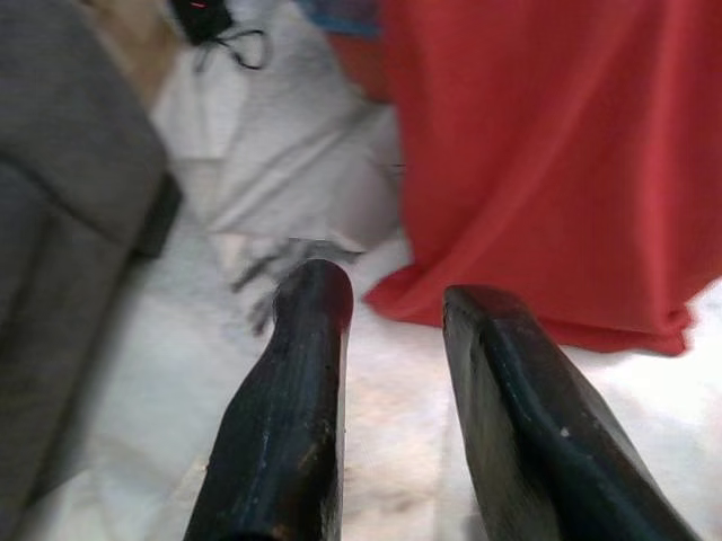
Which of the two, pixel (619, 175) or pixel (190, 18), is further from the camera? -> pixel (190, 18)
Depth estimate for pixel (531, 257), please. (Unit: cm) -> 39.7
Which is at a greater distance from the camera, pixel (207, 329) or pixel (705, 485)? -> pixel (207, 329)
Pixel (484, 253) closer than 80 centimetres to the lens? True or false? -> True.
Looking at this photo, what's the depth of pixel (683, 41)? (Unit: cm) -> 23.8
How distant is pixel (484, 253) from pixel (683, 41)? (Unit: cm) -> 20.4
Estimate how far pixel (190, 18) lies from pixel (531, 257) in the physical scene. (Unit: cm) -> 81.0
